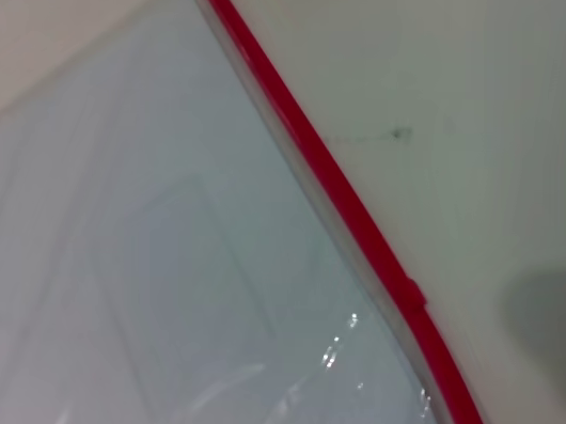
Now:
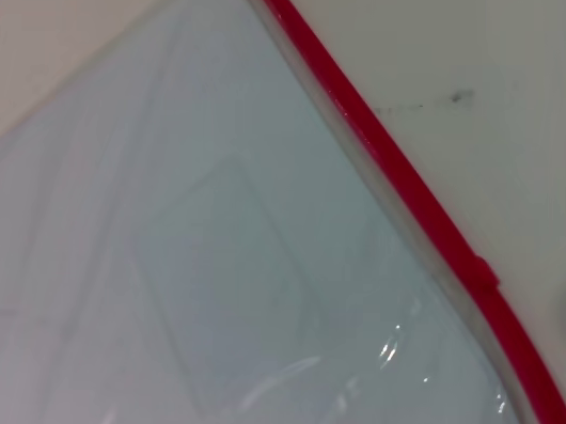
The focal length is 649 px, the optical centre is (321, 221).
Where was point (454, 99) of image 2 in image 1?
[395, 135]
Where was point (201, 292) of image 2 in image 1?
[158, 297]
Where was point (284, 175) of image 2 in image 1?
[239, 193]
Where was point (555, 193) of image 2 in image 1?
[476, 224]
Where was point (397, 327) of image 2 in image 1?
[336, 339]
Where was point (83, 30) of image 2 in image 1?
[47, 39]
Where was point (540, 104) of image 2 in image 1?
[468, 145]
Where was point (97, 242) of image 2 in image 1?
[57, 246]
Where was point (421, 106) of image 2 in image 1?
[365, 138]
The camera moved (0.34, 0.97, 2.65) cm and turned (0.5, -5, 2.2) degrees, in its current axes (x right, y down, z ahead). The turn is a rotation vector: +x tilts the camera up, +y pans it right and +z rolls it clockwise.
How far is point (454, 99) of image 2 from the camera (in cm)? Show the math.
Same point in image 1: (395, 135)
Lens distortion: small
Without the rotation = (395, 135) rotated by (-0.5, 5, -2.2) degrees = (450, 136)
Parallax in y = 136 - 99 = 37 px
Pixels from centre = 136 - 221 = -85 px
Depth = (focal length · move down - pixels from centre · move ahead) / parallax = (649 · 0.97 - (-85) · 2.65) / 37 = (629.53 - (-225.25)) / 37 = 854.78 / 37 = 23.1 cm
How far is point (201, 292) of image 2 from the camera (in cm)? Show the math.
Same point in image 1: (158, 297)
Lens distortion: small
Without the rotation = (158, 297) rotated by (-0.5, 5, -2.2) degrees = (220, 306)
Parallax in x = 220 - 201 = 19 px
Pixels from centre = 220 - 321 = -101 px
Depth = (focal length · move right - pixels from centre · move ahead) / parallax = (649 · 0.34 - (-101) · 2.65) / 19 = (220.66 - (-267.65)) / 19 = 488.31 / 19 = 25.7 cm
